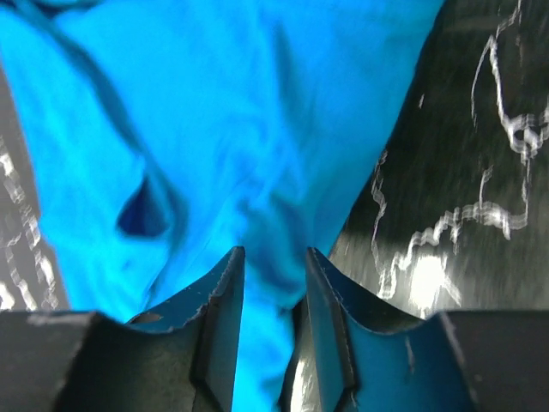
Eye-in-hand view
Question: does the point at column 153, row 281 sit further than 43 centimetres away from the lens
Answer: No

Question: Is the point at column 171, row 299 or is the point at column 17, row 302 the farther one from the camera?
Answer: The point at column 17, row 302

Question: Is the point at column 536, row 87 or is the point at column 271, row 227 the farther one from the camera?
Answer: The point at column 271, row 227

Question: What distance separates the point at column 258, row 385 from the camera? In centimeters, please. Round it. Write numbers in words.
Answer: Twenty centimetres

Question: Based on this photo, what's the distance between the point at column 454, row 118 and the point at column 153, row 281? In centimeters, please. Round it. Write numbers in words.
Answer: Eighteen centimetres

Question: how far apart the point at column 17, row 302 and the point at column 536, row 87
In centimeters, please. Round it. Write numbers in words.
Answer: Forty-eight centimetres

Question: Report the depth value at the point at column 454, row 118. In centimeters, please. Round it. Write numbers in words.
Answer: Twelve centimetres

